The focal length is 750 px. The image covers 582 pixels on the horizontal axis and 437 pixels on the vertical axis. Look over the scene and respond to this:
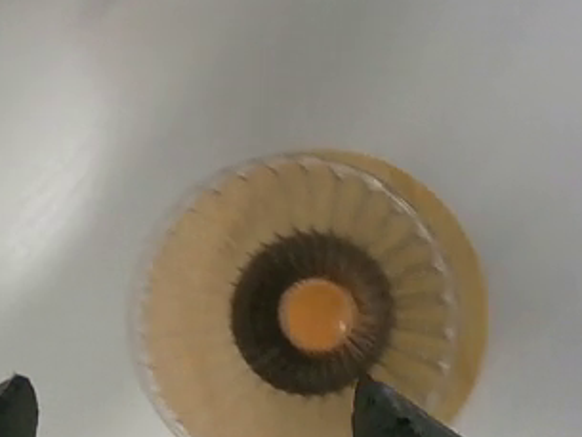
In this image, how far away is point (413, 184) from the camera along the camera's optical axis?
26.7 centimetres

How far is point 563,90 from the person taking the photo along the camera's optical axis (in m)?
0.402

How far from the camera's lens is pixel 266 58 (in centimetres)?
42.9

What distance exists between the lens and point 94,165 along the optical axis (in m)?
0.435

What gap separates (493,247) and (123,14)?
248 mm

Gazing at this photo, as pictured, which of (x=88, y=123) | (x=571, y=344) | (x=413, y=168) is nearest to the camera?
(x=571, y=344)

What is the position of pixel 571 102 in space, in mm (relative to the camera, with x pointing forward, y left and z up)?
(401, -140, 58)

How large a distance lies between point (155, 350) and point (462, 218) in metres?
0.195

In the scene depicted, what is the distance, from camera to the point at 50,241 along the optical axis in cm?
43.3

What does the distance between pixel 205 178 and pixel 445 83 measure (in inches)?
5.43

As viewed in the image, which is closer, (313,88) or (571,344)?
(571,344)

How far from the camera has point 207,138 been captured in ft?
1.401

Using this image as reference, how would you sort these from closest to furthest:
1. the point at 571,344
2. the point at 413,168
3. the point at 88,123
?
the point at 571,344 < the point at 413,168 < the point at 88,123

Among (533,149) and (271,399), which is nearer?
(271,399)

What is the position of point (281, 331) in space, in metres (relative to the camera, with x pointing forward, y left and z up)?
(0.271, 0.004, -0.041)

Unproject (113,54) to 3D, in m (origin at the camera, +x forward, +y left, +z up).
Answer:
(0.443, 0.105, 0.096)

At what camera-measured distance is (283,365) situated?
266 millimetres

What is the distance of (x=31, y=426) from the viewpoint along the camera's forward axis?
13.6 cm

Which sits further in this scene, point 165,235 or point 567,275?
point 567,275

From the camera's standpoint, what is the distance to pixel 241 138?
16.69 inches

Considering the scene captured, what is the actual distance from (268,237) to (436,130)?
16.8 centimetres

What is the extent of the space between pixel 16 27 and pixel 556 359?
362 mm

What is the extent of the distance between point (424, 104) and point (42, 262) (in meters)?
0.234
